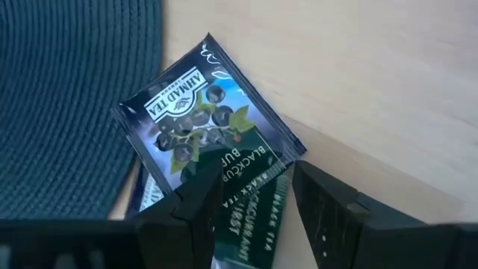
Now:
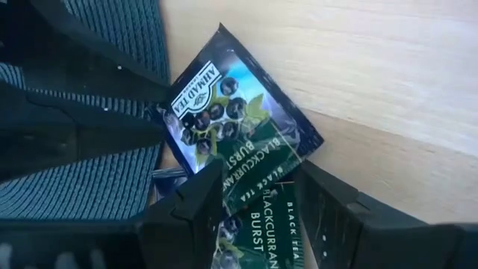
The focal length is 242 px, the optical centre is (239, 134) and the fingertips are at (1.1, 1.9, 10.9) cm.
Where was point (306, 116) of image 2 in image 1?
[289, 127]
